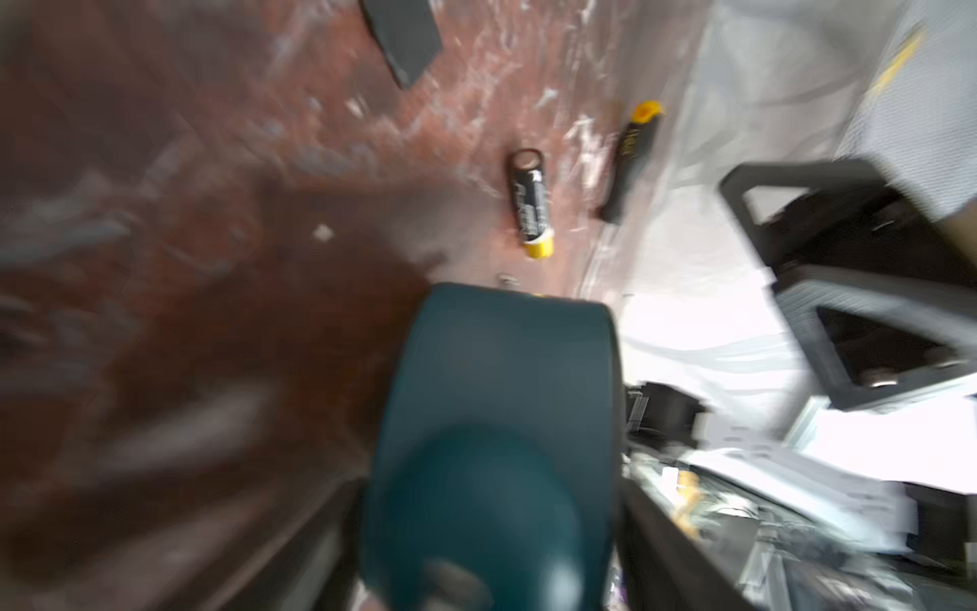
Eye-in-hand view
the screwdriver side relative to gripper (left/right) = Right
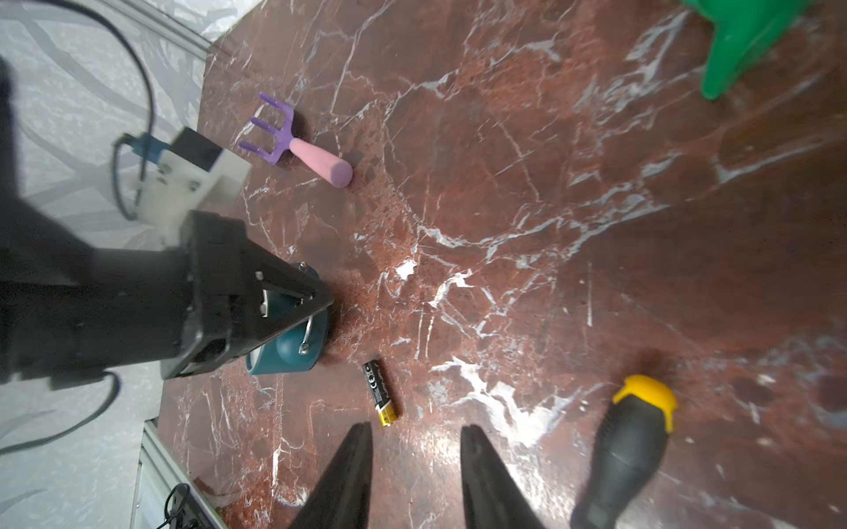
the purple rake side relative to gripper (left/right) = Left
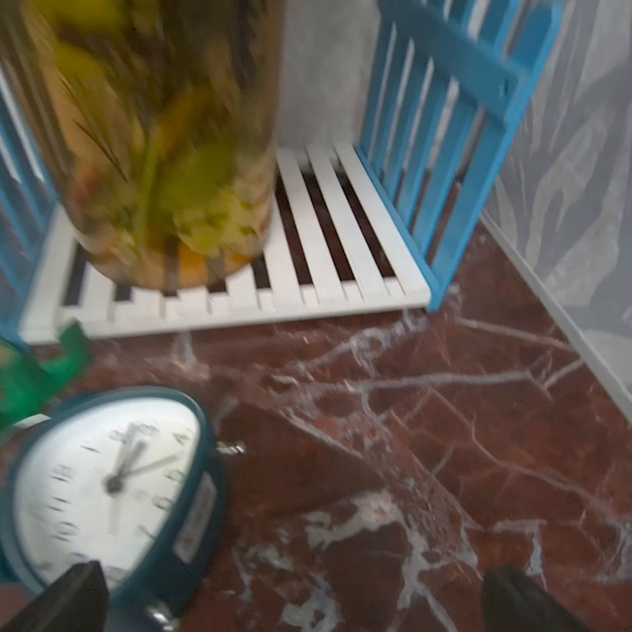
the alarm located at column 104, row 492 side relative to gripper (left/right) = Left
